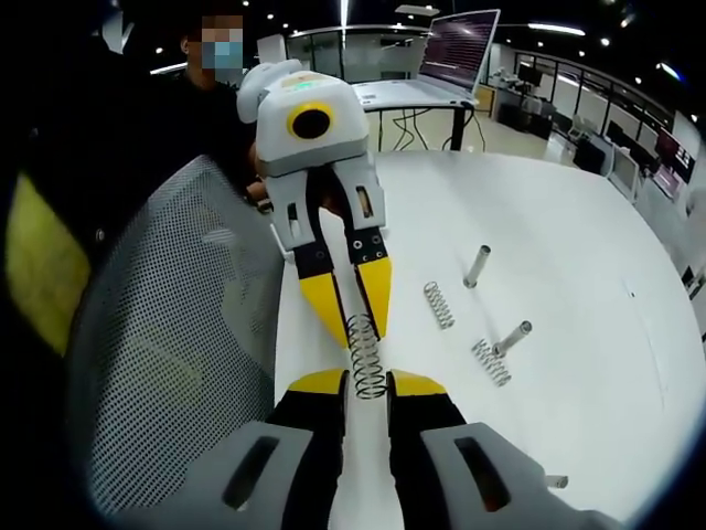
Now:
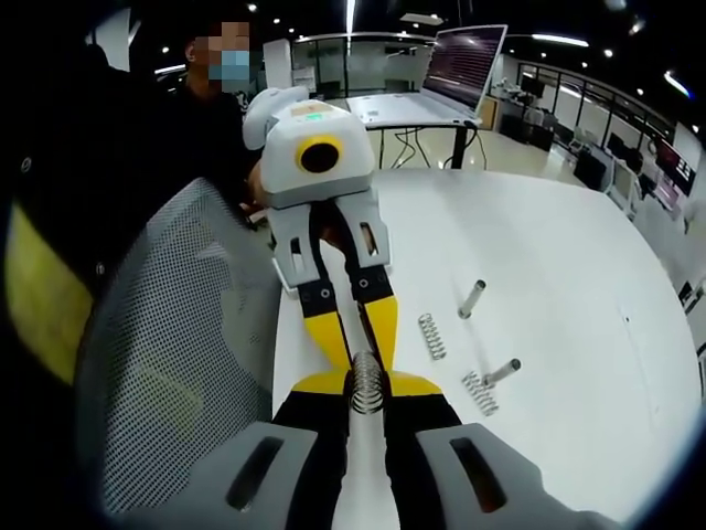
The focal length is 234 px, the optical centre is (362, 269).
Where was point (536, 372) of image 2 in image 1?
[544, 341]
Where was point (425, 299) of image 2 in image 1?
[428, 269]
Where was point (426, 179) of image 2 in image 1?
[425, 158]
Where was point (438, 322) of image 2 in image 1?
[444, 291]
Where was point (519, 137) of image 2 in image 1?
[517, 126]
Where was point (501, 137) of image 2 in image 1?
[499, 126]
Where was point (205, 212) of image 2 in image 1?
[207, 188]
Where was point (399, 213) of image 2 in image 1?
[400, 191]
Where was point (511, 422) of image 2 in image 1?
[524, 392]
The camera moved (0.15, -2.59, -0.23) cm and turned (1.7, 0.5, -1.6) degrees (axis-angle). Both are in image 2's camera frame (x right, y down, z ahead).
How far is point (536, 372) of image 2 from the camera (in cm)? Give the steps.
Match in image 1: (544, 341)
Lens distortion: too large to triangulate
Depth ≈ 19.7 cm
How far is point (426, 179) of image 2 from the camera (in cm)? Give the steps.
Match in image 1: (425, 158)
Lens distortion: too large to triangulate
Depth ≈ 48.0 cm
